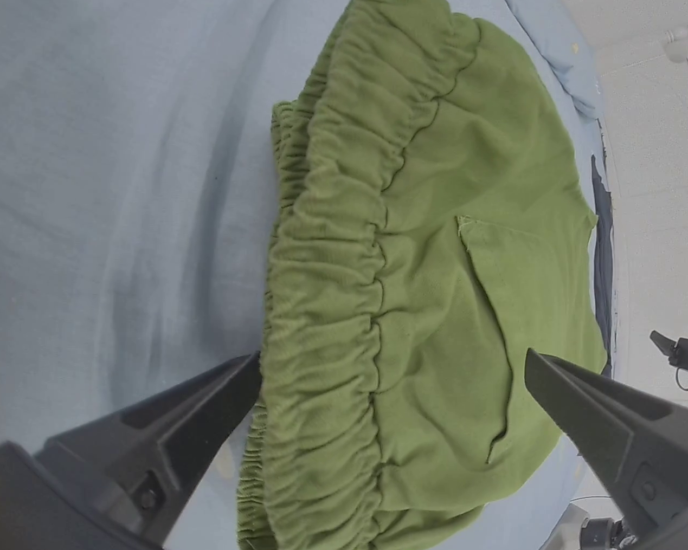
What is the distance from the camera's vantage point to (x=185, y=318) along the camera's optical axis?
0.265 feet

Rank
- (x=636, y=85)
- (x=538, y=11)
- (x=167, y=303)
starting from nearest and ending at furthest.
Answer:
(x=167, y=303), (x=538, y=11), (x=636, y=85)

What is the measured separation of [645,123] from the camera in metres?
0.525

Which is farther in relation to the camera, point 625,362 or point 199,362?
point 625,362

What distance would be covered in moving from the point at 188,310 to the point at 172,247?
0.019m

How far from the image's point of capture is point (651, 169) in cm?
53.6

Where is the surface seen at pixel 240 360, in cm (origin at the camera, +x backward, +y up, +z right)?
(-9.0, -2.8, -3.3)

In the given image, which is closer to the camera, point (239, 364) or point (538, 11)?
point (239, 364)

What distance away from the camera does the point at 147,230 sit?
2.92 inches

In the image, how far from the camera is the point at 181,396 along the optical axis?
0.220 ft

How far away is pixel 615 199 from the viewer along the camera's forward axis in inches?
25.81

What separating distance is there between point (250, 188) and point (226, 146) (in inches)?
0.67

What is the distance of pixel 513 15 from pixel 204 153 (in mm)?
512

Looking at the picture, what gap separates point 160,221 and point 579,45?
77.6cm

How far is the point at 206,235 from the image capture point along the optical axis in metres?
0.085

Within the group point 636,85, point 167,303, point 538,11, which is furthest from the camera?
point 636,85

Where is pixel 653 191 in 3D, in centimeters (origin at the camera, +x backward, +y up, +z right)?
(-53.9, 22.0, 98.1)

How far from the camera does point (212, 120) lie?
83 millimetres

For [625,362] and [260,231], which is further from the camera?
[625,362]

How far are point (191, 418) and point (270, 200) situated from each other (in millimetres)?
71

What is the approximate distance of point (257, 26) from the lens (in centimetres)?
8.8

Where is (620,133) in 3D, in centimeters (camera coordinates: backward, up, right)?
(-61.3, 46.7, 97.6)
